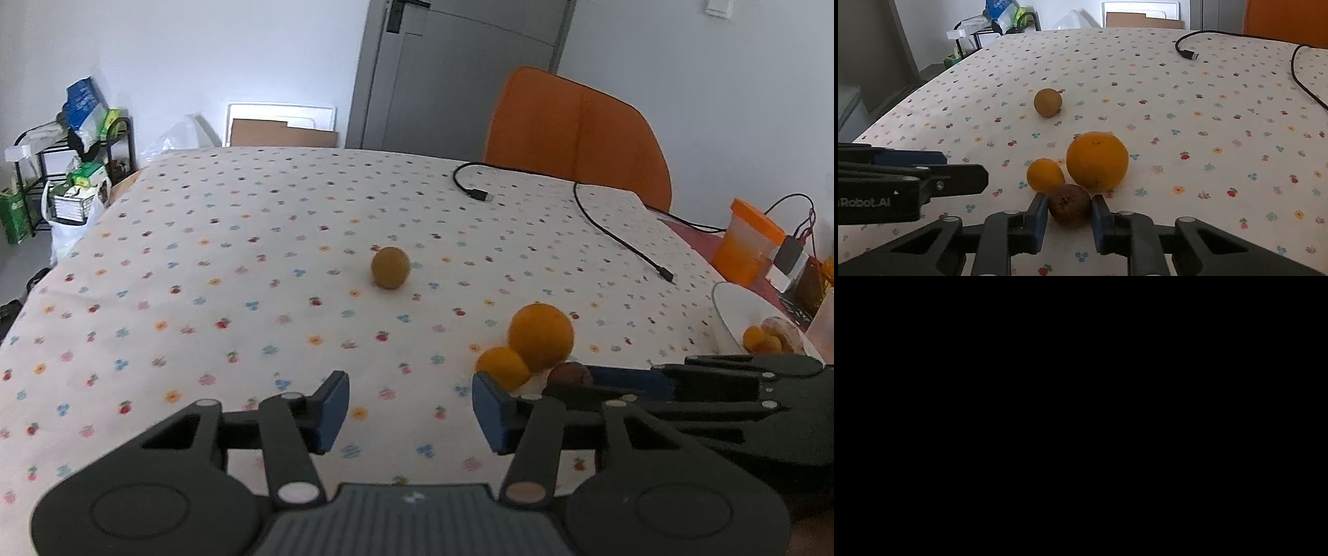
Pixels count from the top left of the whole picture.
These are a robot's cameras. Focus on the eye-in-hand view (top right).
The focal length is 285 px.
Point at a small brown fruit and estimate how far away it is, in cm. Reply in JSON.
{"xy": [1070, 205], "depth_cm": 13.6}
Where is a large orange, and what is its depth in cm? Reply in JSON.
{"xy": [1097, 160], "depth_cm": 16.6}
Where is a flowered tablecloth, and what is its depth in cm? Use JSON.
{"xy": [1215, 116], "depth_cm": 22.0}
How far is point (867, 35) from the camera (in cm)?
188.5
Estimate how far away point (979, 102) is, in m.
0.306
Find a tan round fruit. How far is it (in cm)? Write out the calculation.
Pixel: (1048, 102)
Edges: (1044, 88), (1051, 117)
Span in pixels = sqrt((1051 - 1044)^2 + (117 - 88)^2) = 30 px
True span ≈ 2.7 cm
Distance from the camera = focal length * true span / span in pixels = 285 * 2.7 / 30 = 25.6 cm
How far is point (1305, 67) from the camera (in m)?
0.268
